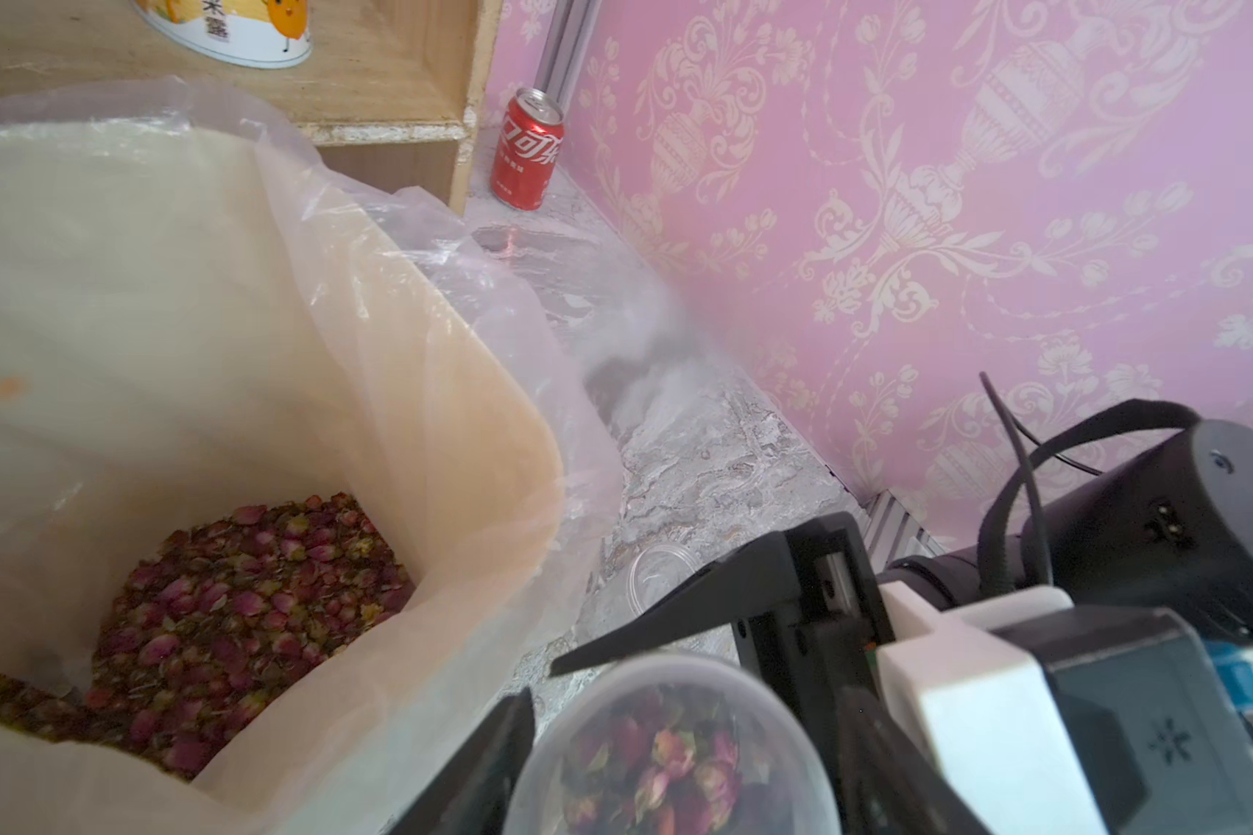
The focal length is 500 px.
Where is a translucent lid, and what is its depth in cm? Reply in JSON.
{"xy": [671, 783], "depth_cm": 8.5}
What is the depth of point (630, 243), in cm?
78.6
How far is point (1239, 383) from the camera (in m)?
0.473
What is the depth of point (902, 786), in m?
0.071
